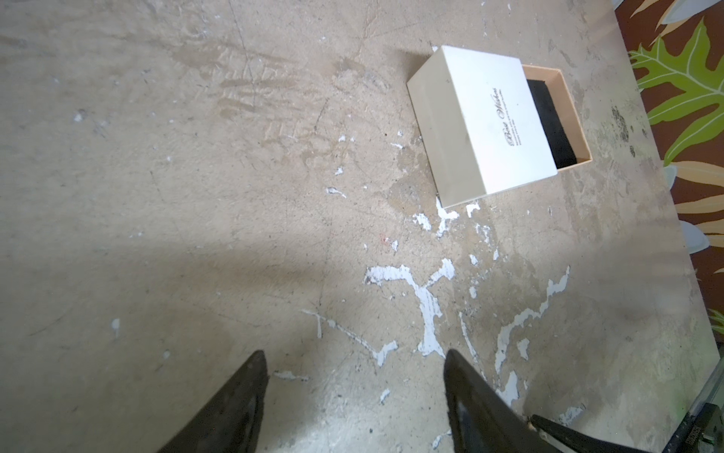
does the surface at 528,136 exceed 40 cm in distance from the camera no
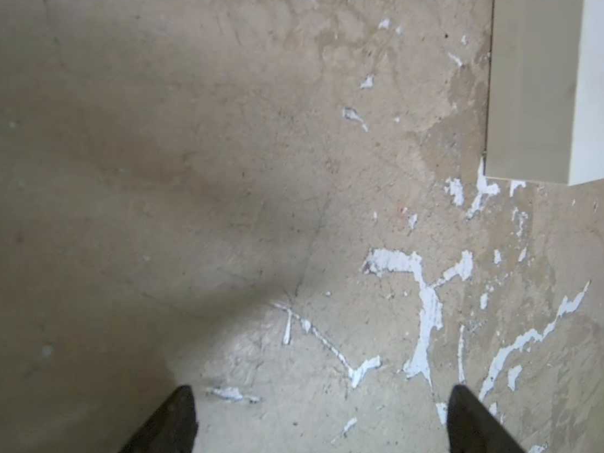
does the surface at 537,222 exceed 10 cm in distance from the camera yes
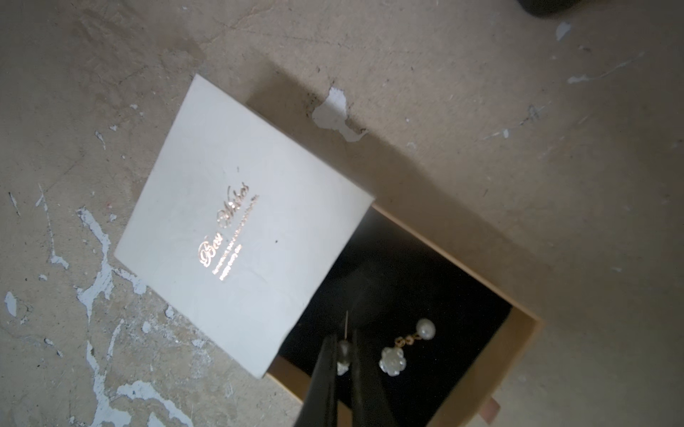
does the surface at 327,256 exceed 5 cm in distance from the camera yes
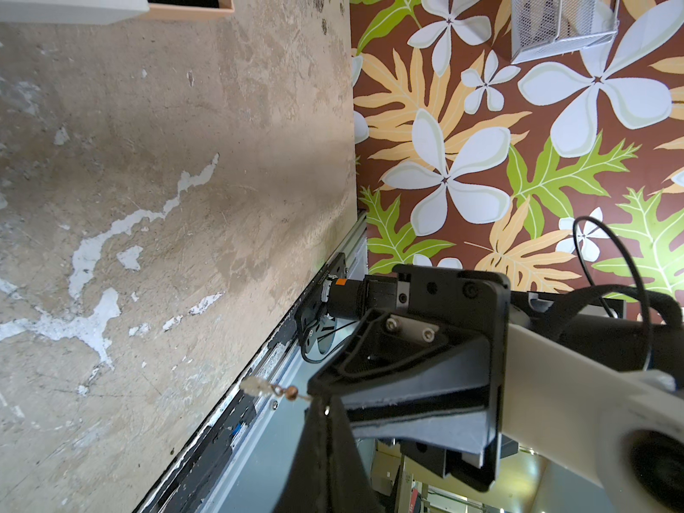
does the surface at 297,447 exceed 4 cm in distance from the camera yes
